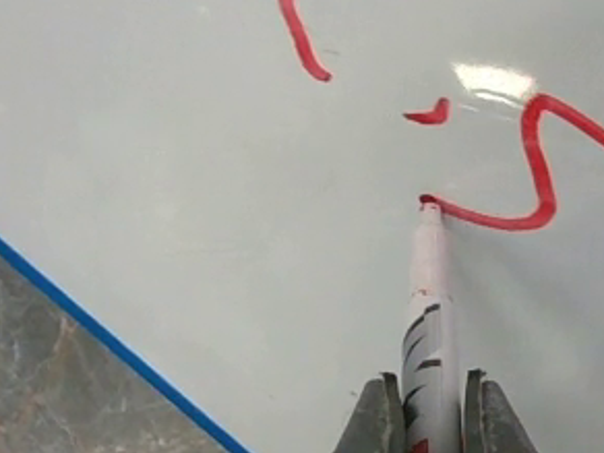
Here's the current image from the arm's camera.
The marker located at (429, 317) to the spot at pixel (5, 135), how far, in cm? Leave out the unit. 14.6
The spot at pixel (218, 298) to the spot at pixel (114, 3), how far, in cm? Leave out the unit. 7.8
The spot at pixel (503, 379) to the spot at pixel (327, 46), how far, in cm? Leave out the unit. 8.5
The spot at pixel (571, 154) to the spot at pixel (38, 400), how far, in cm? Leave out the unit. 20.5
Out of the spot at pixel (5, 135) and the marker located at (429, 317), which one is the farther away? spot at pixel (5, 135)
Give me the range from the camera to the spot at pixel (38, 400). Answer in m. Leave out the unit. 0.303
